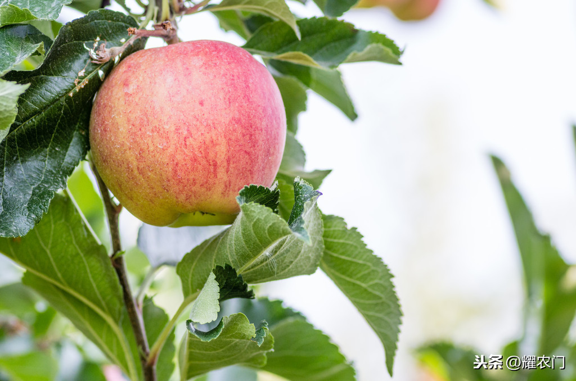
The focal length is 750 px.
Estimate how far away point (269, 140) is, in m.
0.276
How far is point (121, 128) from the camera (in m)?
0.263
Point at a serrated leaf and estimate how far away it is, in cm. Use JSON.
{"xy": [363, 281], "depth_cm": 30.8}
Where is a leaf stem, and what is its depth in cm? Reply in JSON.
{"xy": [170, 327], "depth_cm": 31.1}
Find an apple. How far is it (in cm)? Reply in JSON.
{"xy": [188, 132], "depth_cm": 26.1}
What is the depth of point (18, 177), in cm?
26.2
